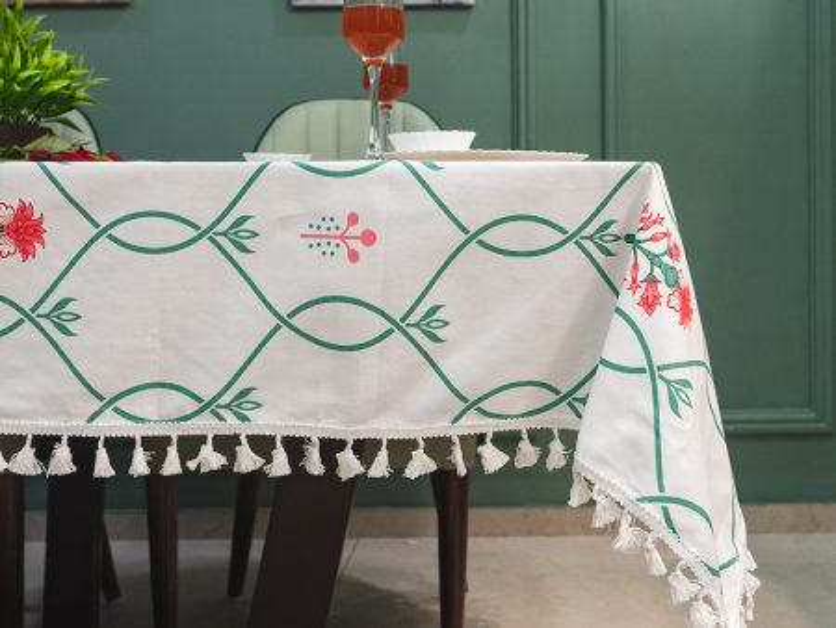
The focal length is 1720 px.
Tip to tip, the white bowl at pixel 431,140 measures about 0.12 m.
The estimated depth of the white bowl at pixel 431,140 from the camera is 2.47 m.
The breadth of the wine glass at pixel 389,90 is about 0.07 m.
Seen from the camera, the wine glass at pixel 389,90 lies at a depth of 2.92 m.
